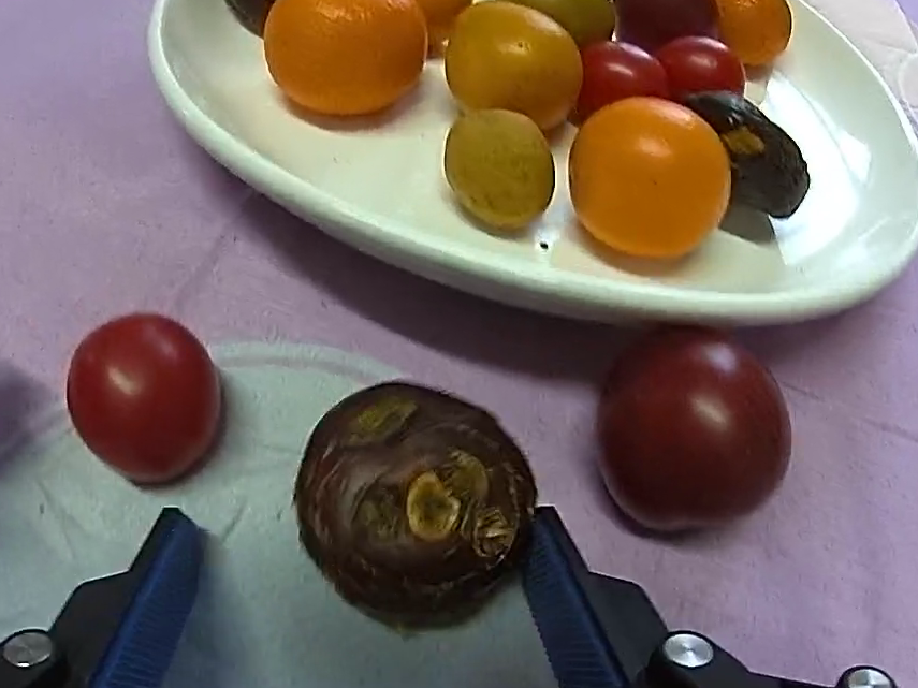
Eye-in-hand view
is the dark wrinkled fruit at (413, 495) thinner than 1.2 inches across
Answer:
no
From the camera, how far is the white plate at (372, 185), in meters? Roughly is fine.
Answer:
Maybe 0.17 meters.
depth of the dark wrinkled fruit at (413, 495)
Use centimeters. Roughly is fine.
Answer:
About 11 centimeters.
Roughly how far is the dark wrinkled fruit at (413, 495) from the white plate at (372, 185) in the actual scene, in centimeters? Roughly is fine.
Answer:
About 9 centimeters, straight-line.
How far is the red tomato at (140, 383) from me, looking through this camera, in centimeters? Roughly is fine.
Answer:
That's 12 centimeters.
